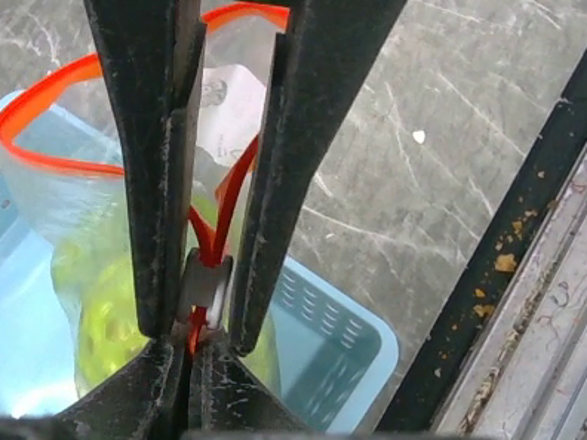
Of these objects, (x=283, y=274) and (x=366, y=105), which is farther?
(x=366, y=105)

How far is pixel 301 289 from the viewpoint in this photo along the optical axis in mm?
335

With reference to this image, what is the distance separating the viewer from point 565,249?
0.410 metres

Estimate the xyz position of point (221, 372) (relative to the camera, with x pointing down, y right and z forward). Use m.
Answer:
(0.026, -0.012, 0.097)

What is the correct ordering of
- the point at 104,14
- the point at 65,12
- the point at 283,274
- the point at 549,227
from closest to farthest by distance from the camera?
the point at 104,14 < the point at 283,274 < the point at 549,227 < the point at 65,12

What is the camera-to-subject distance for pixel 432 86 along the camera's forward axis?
46.2cm

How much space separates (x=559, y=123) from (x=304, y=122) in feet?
1.416

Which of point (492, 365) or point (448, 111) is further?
point (448, 111)

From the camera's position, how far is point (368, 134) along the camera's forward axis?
0.446 m

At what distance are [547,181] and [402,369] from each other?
18.4 centimetres

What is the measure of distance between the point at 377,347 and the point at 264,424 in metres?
0.236

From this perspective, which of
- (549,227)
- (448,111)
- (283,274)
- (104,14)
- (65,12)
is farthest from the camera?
(65,12)

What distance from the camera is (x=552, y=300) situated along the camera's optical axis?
15.59 inches

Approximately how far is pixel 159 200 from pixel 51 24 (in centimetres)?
47.3

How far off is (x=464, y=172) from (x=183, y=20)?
1.223 feet

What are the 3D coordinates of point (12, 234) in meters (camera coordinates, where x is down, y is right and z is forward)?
(0.011, -0.209, 0.410)

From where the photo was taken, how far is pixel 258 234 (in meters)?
0.099

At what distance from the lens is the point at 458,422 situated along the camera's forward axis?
0.365 m

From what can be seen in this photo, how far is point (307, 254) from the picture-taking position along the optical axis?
0.409 m

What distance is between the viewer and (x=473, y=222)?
0.418m

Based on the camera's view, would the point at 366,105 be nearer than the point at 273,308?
No

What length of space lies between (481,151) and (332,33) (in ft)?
1.245

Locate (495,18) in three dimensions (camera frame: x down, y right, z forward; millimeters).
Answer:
(-158, 158, 487)
